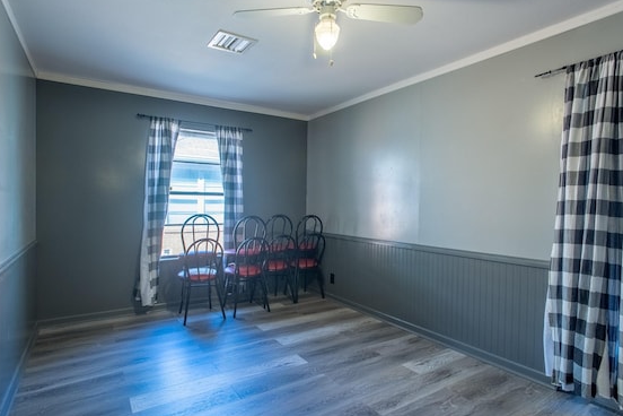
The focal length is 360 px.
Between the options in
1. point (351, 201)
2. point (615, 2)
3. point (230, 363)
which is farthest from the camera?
point (351, 201)

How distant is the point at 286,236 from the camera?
4.46 metres

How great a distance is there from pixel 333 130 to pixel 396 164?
121 centimetres

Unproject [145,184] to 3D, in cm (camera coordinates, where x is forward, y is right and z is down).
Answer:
(385, -181, -25)

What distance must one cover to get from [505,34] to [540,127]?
70cm

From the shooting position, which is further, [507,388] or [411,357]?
[411,357]

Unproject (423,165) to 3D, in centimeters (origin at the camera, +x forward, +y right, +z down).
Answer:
(335, 105, -40)

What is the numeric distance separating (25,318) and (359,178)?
330 cm

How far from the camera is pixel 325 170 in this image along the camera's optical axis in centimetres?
468

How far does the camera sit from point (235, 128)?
4.37m

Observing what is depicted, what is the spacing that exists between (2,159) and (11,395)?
1.43 m

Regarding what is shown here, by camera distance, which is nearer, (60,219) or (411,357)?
(411,357)

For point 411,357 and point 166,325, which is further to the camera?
point 166,325

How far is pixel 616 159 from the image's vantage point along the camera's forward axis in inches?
82.5

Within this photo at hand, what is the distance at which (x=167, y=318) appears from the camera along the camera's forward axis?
146 inches

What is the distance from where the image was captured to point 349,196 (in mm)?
4283

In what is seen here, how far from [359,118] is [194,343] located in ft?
9.49

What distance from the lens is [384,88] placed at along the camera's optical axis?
372 centimetres

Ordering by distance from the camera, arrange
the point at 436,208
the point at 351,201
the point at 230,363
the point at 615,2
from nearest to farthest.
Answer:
the point at 615,2, the point at 230,363, the point at 436,208, the point at 351,201

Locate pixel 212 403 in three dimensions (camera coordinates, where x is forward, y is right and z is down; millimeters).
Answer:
(2182, -609, 1199)

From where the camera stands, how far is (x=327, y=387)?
2.40 m

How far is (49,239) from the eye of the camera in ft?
11.2

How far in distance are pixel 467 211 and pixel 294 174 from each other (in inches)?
99.3
